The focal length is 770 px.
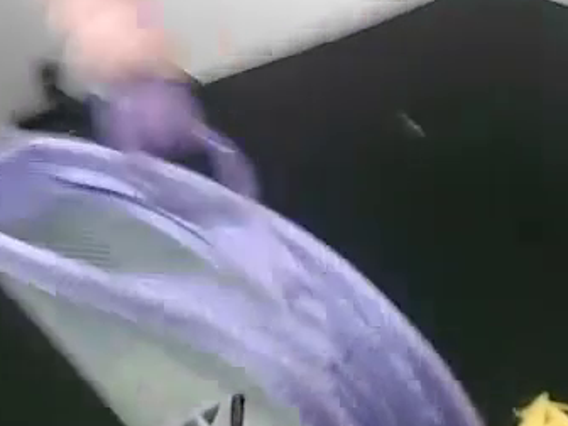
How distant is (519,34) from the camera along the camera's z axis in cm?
62.4

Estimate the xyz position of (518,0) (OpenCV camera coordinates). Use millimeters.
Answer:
(209, -189, 682)

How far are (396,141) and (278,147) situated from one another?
0.08 meters

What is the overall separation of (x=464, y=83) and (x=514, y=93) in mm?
37

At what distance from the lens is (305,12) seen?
1.20 meters

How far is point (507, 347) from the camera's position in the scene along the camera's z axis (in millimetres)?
379

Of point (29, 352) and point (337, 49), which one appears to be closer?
point (29, 352)

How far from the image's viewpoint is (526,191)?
468 mm

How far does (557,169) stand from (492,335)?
0.482 feet

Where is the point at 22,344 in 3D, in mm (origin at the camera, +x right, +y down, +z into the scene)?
(-135, 67, 400)

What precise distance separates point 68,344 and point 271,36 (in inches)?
38.55

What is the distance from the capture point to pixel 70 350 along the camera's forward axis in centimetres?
39.3

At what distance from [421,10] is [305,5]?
1.790 ft

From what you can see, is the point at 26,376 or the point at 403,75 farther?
the point at 403,75

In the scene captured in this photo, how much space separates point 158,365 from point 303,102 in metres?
0.25

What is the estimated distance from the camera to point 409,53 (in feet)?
1.99

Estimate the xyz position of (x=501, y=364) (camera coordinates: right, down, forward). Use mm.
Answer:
(103, 72, 371)

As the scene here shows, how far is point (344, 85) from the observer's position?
1.884 feet

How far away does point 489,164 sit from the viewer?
48.9 centimetres

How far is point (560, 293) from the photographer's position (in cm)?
40.4

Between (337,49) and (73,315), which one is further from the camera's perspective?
(337,49)
